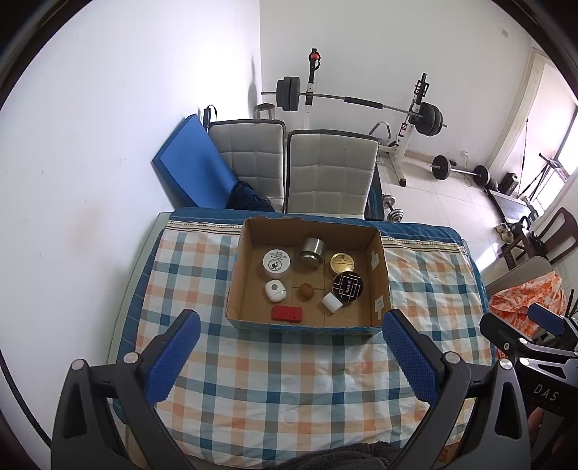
**Question:** Estimate the distance from the camera to the steel cup near column 311, row 248. Use a full sentence.
**Answer:** From the viewpoint of this photo, the steel cup near column 311, row 248 is 54.4 cm away.

**Question:** The white round tin near column 276, row 263 and the white case near column 275, row 290: distance? Use a full sentence.
**Answer:** The estimated distance from the white case near column 275, row 290 to the white round tin near column 276, row 263 is 6.7 cm.

**Question:** Estimate the camera's range to the blue mat near column 192, row 170. Use a full sentence.
**Answer:** The estimated depth of the blue mat near column 192, row 170 from the camera is 78.1 cm.

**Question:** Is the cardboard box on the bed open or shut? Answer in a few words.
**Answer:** Open at the top

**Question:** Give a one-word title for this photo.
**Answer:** Bedroom

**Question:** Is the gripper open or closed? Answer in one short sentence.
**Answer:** The gripper is open.

**Question:** If I drew a straight line from the blue mat near column 192, row 170 to the open cardboard box near column 378, row 278, how long would it be? Use a full sentence.
**Answer:** The vector from the blue mat near column 192, row 170 to the open cardboard box near column 378, row 278 has a length of 76.3 cm.

